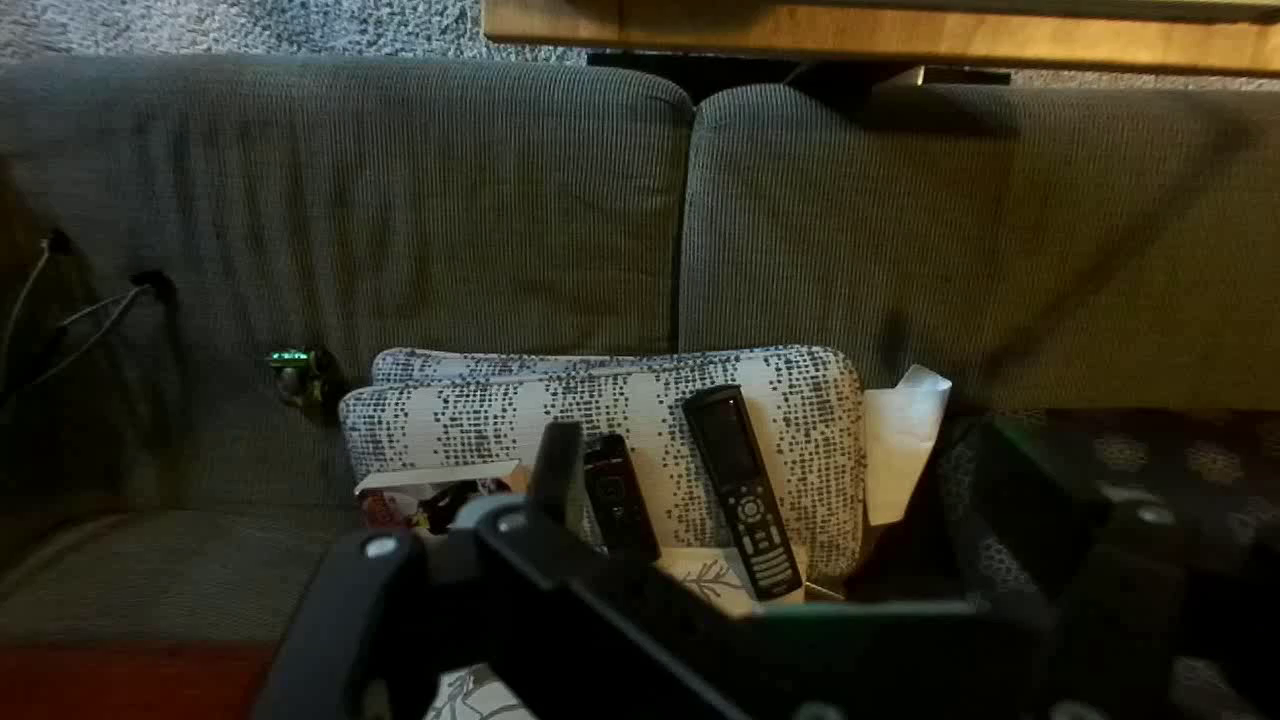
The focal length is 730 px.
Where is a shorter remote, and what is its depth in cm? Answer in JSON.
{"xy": [621, 494], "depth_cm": 74.8}
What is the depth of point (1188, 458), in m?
0.795
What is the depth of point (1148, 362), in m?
0.842
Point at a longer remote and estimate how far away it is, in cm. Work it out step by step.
Position in the image: (744, 489)
Endpoints: (707, 388), (777, 598)
Span in pixels = sqrt((777 - 707)**2 + (598 - 388)**2) = 221 px
Physical span ~ 22.2 cm
Distance = focal length * physical span / span in pixels = 730 * 22.2 / 221 = 73.3 cm
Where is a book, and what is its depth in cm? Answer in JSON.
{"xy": [429, 499], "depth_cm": 76.8}
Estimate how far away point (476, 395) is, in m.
0.796
